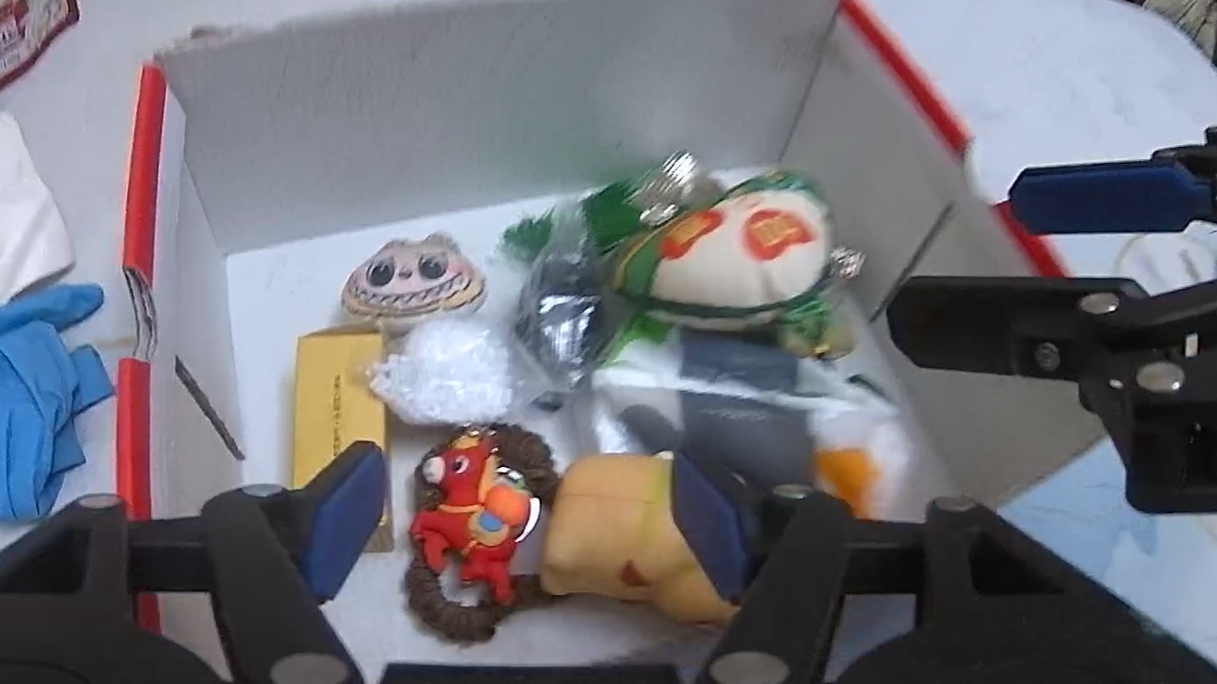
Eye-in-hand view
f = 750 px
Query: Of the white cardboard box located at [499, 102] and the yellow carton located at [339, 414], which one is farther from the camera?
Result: The white cardboard box.
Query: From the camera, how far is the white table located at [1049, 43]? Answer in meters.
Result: 0.496 m.
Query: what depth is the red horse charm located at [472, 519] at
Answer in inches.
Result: 8.8 in.
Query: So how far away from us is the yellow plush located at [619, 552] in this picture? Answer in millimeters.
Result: 194 mm.
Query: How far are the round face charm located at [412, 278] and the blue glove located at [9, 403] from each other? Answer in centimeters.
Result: 16.2 cm.
